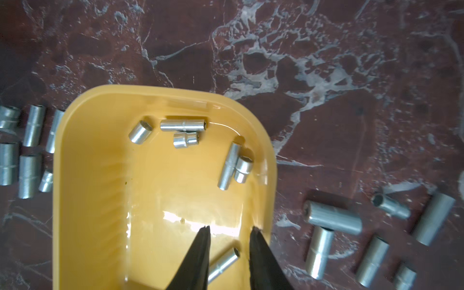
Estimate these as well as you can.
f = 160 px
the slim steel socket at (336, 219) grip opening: 0.8 inches.
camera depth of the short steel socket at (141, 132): 6.6 inches.
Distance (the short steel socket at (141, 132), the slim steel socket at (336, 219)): 8.1 inches.
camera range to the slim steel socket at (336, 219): 6.0 inches.
